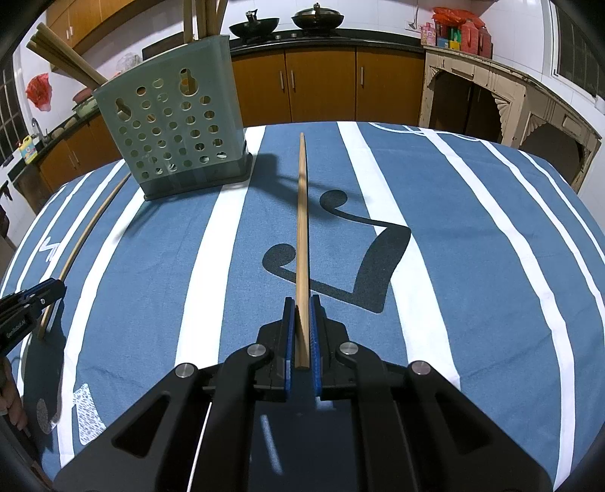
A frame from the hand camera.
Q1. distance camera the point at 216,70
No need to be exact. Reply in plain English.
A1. It's about 134 mm away.

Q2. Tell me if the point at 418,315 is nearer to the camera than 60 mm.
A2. No.

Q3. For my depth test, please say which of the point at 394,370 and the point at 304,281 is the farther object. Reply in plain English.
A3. Farther: the point at 304,281

